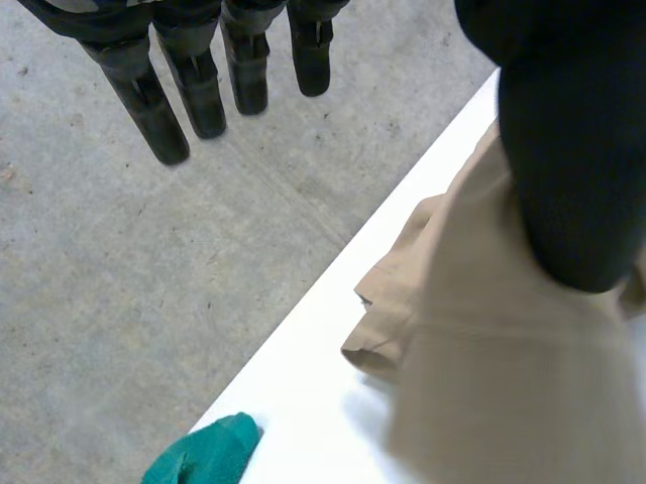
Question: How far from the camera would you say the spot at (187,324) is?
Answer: 0.570 meters

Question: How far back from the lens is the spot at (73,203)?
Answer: 0.529 meters

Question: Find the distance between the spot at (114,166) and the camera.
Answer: 0.545 meters

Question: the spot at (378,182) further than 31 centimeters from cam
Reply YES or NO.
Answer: YES

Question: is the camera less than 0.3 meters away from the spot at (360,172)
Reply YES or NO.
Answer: NO

